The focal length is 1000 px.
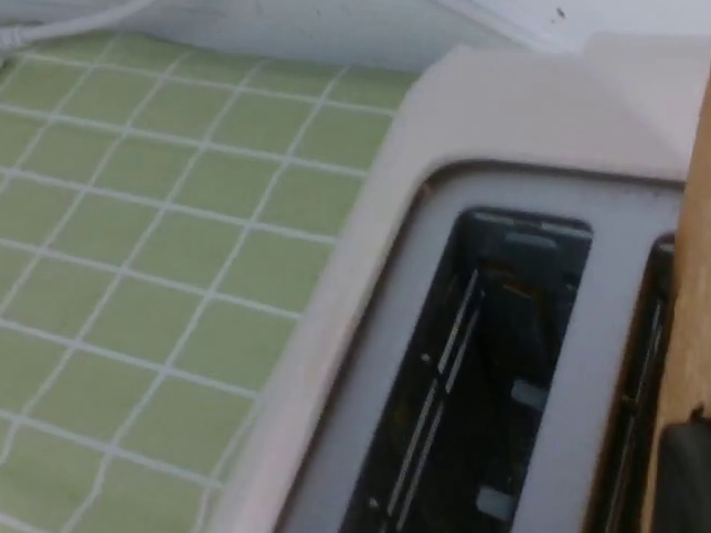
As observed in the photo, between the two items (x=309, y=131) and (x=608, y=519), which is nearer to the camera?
(x=608, y=519)

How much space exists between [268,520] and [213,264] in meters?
0.285

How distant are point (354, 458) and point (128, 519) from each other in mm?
231

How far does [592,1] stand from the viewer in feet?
1.412

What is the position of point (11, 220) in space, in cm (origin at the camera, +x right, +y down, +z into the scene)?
(-17.8, -2.4, 52.4)

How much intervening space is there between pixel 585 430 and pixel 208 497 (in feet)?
0.774

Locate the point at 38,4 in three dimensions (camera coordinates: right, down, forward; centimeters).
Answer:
(-18.6, -15.3, 59.0)

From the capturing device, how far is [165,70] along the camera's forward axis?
1.854 ft

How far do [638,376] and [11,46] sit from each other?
0.500 meters

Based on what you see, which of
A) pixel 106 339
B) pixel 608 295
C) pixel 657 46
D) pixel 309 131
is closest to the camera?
pixel 608 295

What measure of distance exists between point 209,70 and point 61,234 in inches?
4.87

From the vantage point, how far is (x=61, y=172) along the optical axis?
0.535 m

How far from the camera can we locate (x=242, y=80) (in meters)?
0.539

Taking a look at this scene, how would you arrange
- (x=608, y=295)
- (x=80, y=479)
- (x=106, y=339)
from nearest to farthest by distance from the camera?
(x=608, y=295)
(x=80, y=479)
(x=106, y=339)

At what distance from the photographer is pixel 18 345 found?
46.8cm

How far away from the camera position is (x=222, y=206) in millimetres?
484

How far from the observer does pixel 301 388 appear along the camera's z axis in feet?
0.660

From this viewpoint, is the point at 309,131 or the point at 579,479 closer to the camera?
the point at 579,479

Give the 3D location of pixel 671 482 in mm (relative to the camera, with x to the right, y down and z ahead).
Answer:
(31, 21, 97)

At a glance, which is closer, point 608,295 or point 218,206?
point 608,295

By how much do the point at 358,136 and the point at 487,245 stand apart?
10.74 inches

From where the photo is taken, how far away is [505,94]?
230mm

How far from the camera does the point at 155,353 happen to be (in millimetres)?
440
